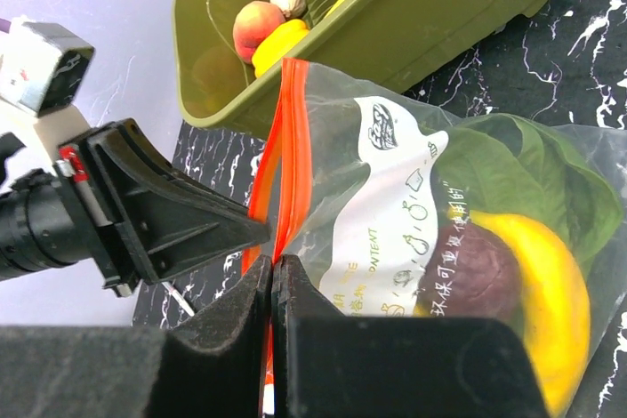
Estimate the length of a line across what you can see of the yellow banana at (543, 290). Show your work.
Actual size ≈ 10.9 cm
Opposite edges: (513, 214), (580, 379)
Size in pixels = √((580 - 513)² + (379 - 214)²) = 178 px
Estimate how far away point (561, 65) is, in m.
0.326
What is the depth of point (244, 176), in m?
0.589
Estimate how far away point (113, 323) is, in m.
0.760
